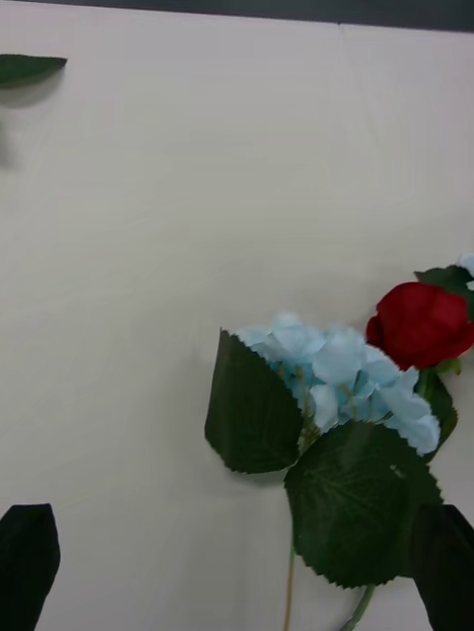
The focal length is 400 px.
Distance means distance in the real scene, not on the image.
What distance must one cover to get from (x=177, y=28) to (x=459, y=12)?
0.396 metres

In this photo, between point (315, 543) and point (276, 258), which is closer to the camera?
point (315, 543)

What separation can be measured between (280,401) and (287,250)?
0.511ft

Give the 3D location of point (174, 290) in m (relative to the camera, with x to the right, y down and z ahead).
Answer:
(-0.051, -0.020, 0.320)

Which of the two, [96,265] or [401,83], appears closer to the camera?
[96,265]

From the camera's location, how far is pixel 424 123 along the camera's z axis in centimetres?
43.3

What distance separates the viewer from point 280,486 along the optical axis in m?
0.295

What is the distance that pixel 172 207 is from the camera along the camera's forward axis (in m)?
0.341

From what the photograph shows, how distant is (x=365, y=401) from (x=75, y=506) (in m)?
0.206

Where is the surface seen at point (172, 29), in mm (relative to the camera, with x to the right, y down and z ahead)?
(-65, -287, 397)

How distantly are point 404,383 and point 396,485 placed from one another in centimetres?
6.4

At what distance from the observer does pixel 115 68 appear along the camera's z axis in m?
0.369

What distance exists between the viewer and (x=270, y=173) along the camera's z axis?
37.2 centimetres

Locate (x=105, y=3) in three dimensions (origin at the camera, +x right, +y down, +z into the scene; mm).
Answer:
(-131, -311, 393)

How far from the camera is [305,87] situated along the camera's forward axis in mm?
411

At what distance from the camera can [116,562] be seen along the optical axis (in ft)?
0.852

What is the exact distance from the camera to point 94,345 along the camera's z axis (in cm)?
29.6

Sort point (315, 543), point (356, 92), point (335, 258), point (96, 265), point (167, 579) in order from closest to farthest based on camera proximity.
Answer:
point (315, 543), point (167, 579), point (96, 265), point (335, 258), point (356, 92)

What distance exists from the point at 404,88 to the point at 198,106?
239 millimetres

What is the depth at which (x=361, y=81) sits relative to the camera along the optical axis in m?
0.431

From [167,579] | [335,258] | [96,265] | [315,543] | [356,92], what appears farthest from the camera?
[356,92]

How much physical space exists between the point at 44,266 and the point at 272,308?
0.183 metres
